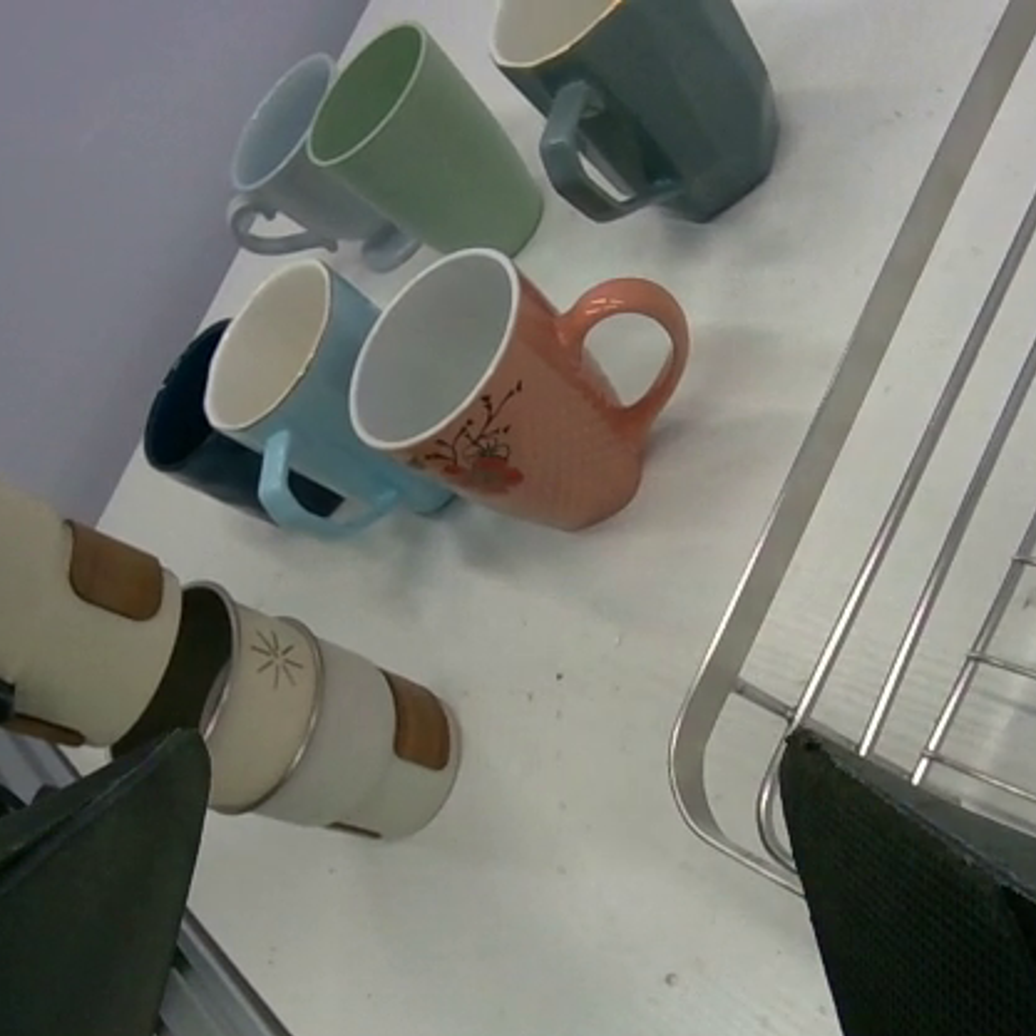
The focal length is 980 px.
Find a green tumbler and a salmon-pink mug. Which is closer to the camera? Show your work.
Green tumbler: pixel (403, 125), depth ≈ 43.1 cm
Salmon-pink mug: pixel (518, 411), depth ≈ 33.1 cm
Comparison: 33.1 < 43.1
Closer to the camera: salmon-pink mug
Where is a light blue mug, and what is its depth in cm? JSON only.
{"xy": [314, 316], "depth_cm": 41.8}
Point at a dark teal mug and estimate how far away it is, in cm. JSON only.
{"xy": [652, 88], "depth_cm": 35.6}
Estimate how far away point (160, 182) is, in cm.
74.1
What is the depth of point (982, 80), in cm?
22.5
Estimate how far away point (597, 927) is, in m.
0.338
